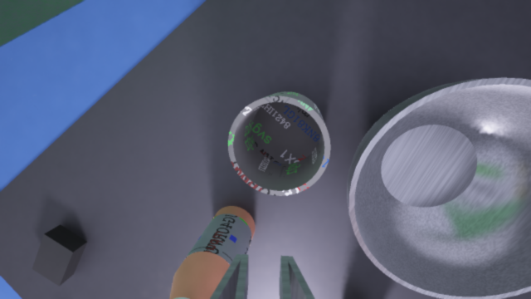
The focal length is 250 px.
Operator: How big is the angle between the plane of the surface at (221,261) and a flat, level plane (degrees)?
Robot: 90 deg
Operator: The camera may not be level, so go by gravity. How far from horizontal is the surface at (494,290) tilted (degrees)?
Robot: 89 deg
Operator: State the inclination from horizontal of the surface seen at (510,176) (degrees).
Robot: 47 deg
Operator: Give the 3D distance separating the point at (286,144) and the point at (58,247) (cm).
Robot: 27.3 centimetres
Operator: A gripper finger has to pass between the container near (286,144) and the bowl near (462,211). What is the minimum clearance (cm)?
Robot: 1.6 centimetres
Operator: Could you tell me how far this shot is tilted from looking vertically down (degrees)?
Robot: 18 deg
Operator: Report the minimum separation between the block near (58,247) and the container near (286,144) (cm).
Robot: 23.2 centimetres
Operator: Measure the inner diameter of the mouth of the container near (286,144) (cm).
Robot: 5.7 centimetres
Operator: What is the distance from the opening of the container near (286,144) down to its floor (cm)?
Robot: 5.5 centimetres
